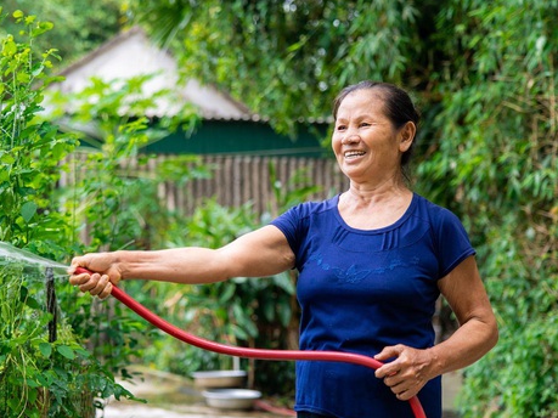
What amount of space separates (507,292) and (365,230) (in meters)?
3.27

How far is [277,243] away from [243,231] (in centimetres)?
504

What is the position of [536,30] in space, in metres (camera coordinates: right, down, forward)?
(1.24, -0.86, 4.87)

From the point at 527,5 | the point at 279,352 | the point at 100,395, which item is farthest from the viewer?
the point at 527,5

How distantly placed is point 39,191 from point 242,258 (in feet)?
3.09

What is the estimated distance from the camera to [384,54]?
5988 mm

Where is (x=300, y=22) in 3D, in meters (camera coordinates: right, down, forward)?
(0.16, -1.37, 7.32)

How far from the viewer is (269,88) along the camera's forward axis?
7.71 metres

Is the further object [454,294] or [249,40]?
[249,40]

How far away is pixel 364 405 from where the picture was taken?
2320 mm

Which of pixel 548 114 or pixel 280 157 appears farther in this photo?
pixel 280 157

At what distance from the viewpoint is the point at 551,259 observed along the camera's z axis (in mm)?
5316

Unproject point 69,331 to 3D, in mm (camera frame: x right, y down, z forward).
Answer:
(-650, 380, 3045)

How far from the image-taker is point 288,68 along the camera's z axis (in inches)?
293

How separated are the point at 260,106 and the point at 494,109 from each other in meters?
3.27

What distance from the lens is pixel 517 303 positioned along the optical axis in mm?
5513

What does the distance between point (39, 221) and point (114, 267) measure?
1.56 ft

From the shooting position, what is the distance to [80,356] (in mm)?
3122

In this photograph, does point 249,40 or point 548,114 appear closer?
point 548,114

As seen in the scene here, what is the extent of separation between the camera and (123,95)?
4841mm

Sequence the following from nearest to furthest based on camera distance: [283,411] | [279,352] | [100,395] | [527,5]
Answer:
[279,352] → [100,395] → [527,5] → [283,411]

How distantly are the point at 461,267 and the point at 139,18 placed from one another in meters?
6.53

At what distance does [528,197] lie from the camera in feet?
18.1
